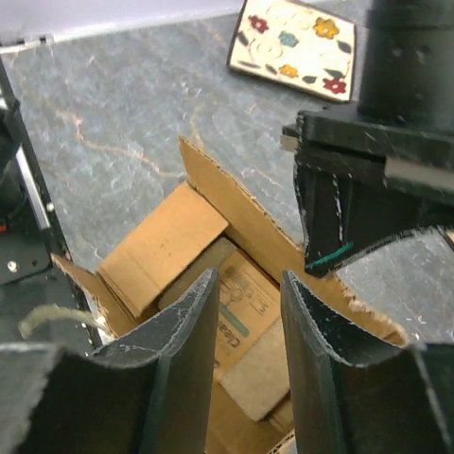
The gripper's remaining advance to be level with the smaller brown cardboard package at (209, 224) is 0.119 m.
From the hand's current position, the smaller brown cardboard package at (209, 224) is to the left.
